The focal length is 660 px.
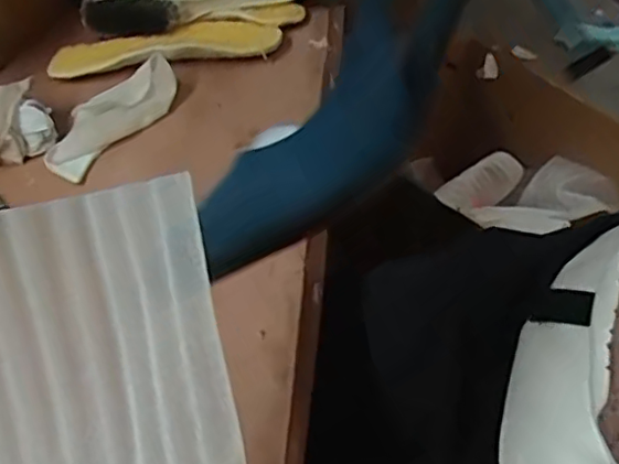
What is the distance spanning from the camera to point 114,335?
0.232 meters

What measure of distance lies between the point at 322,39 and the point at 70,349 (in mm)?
483

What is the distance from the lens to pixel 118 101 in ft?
1.833

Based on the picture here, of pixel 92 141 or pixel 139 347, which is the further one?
pixel 92 141

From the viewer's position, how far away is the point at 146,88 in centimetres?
57.1

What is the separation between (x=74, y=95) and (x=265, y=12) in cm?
20.7

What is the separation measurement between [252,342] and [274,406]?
0.147 ft

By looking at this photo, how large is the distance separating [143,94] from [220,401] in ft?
1.333

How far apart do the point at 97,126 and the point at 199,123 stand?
3.45 inches

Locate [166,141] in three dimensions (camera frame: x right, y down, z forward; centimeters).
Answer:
(-12.4, -7.8, 56.0)

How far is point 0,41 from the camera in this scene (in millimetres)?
655

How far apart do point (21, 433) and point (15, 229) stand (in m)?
0.079

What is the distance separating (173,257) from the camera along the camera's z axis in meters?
0.220

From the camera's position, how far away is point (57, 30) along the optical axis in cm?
71.8

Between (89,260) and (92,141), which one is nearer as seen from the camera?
(89,260)

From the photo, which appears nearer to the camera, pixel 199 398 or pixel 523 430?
pixel 199 398

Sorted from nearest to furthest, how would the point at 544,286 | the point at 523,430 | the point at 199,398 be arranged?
the point at 199,398 < the point at 523,430 < the point at 544,286

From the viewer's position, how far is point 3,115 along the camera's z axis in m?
0.525

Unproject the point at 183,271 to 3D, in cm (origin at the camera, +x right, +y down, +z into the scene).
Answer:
(-4.3, 1.3, 21.9)

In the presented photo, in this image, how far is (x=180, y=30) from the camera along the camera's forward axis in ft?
2.105

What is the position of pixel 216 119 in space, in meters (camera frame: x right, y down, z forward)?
(-0.083, -0.100, 0.580)

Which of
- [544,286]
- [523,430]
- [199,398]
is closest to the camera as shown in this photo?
[199,398]

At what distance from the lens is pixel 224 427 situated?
0.728 ft
